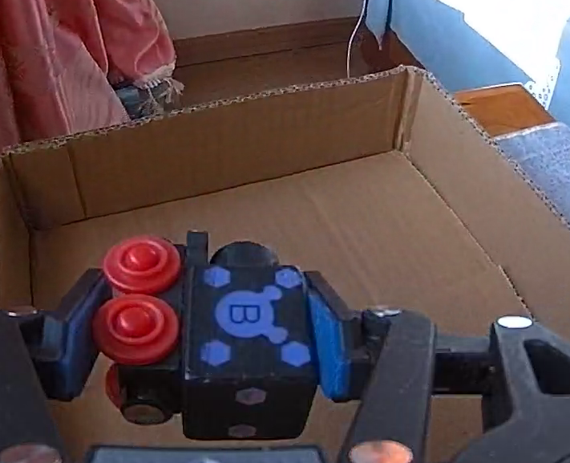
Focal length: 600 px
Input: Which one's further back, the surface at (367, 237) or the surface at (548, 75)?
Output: the surface at (548, 75)
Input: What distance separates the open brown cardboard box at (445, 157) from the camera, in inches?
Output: approximately 13.6 in
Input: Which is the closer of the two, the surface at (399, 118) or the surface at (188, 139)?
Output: the surface at (188, 139)
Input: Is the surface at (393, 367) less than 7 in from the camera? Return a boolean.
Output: true
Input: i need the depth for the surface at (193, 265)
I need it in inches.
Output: approximately 5.5 in
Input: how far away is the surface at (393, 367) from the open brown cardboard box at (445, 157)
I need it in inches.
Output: approximately 10.9 in
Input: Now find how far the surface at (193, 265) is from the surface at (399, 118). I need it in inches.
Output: approximately 10.5 in
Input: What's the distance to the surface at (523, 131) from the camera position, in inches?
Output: approximately 16.8 in
